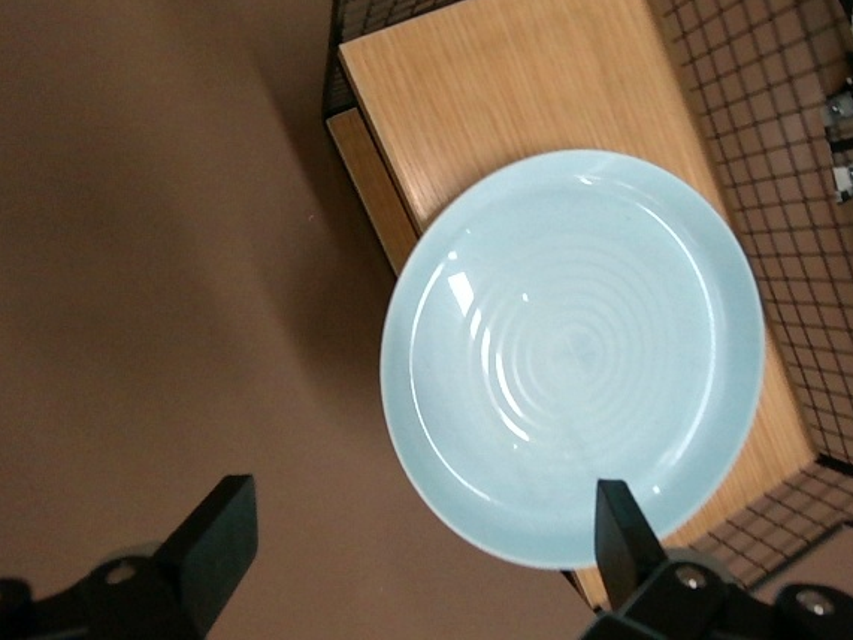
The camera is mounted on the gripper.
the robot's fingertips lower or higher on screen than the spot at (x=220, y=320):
lower
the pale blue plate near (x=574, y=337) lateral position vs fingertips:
right: 6 centimetres
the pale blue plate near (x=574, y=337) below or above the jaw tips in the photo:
above
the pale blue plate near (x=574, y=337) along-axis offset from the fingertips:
10 centimetres
